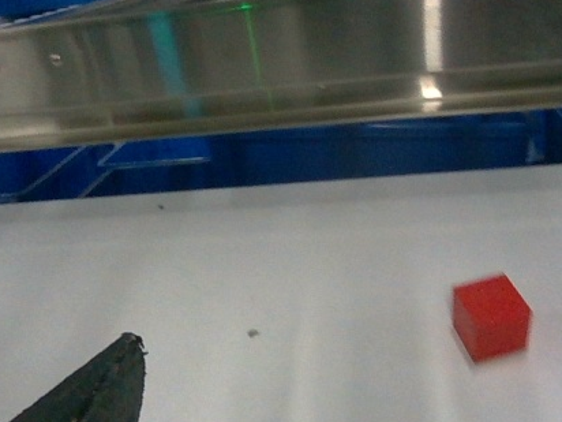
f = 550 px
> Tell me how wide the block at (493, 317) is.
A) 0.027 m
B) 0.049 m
B
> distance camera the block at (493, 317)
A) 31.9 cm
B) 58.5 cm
A
